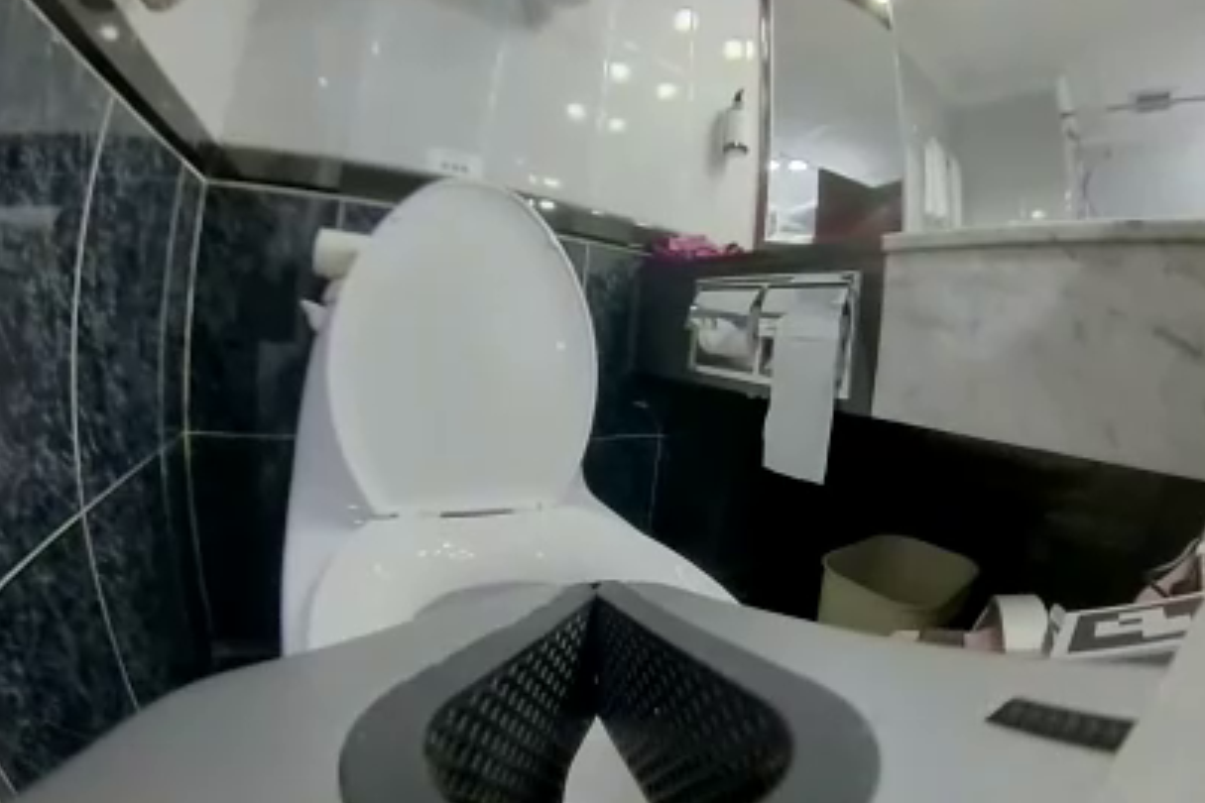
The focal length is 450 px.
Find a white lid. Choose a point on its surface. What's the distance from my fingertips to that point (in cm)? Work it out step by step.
Where the fingertips would meet: pixel (628, 562), depth ≈ 11.0 cm
White lid: pixel (462, 364), depth ≈ 56.3 cm
Ahead = object depth - fingertip depth = 56.3 - 11.0 = 45.3 cm
Right of the fingertips ≈ -18.1 cm
Down from the fingertips ≈ -4.3 cm
Total distance = √(ahead² + right² + down²) = √(45.3² + (-18.1)² + (-4.3)²) = 49.0 cm
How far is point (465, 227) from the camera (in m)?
0.589
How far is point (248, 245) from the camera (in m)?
0.604
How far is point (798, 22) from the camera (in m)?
1.080
